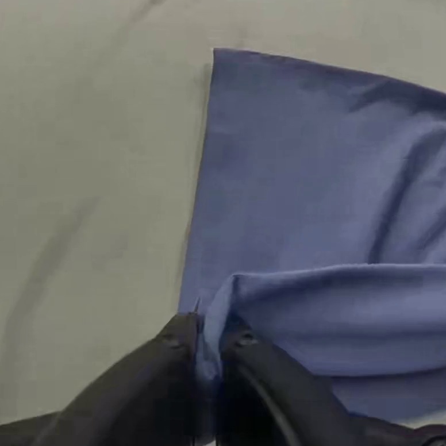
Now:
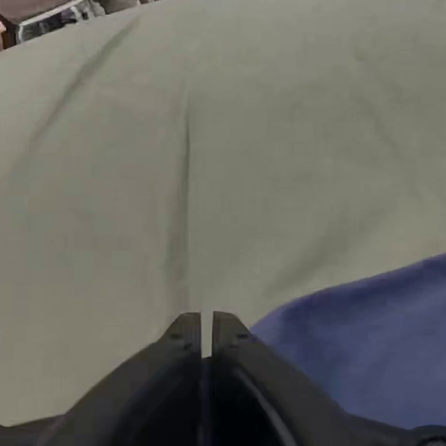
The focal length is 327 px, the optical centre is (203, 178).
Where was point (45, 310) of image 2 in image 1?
[145, 109]
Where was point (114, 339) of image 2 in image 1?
[195, 123]
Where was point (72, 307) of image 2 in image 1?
[165, 108]
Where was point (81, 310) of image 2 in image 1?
[172, 109]
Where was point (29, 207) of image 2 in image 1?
[127, 62]
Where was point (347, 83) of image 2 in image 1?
[347, 38]
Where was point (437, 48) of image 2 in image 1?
[417, 36]
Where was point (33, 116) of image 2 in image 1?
[119, 14]
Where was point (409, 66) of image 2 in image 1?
[392, 40]
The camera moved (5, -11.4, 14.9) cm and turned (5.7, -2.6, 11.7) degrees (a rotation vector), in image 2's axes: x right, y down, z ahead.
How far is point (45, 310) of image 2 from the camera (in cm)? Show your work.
Same point in image 1: (145, 109)
Lens distortion: too large to triangulate
Estimated depth ≈ 19.0 cm
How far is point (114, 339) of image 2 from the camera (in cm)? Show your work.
Same point in image 1: (195, 123)
Lens distortion: too large to triangulate
Estimated depth ≈ 17.0 cm
